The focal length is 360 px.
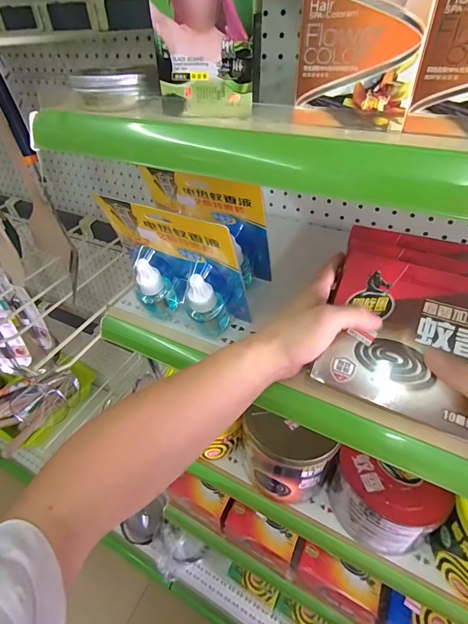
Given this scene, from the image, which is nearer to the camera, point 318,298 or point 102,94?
point 102,94

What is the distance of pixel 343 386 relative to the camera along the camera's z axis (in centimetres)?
33.6

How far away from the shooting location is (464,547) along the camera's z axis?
1.495ft

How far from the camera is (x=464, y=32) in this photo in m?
0.171

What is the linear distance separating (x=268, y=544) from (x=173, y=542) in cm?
49.1

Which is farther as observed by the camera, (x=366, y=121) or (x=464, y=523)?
(x=464, y=523)

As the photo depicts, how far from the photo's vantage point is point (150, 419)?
0.296 metres

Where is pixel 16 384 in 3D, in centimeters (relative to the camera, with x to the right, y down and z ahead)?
(-84.1, 27.5, 135.1)

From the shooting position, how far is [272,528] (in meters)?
0.728

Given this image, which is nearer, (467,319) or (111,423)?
(111,423)

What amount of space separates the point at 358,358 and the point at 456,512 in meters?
0.279

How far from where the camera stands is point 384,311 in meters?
0.350

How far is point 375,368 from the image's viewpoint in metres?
0.335

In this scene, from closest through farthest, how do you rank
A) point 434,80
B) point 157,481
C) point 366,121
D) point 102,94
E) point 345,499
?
point 434,80, point 366,121, point 102,94, point 157,481, point 345,499

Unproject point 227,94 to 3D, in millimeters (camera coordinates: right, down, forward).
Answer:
(-5, -152, 237)

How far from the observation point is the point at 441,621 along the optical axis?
645mm

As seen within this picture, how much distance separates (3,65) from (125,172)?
18.8 cm

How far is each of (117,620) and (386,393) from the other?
1.261 meters

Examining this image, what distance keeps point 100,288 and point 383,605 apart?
98.5 centimetres

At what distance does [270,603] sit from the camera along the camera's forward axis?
3.237 ft

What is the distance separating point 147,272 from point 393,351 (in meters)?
0.254

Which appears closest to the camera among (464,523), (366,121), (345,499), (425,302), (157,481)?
(366,121)

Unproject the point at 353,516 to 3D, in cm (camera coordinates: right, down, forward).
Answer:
(15.8, 27.1, 51.6)
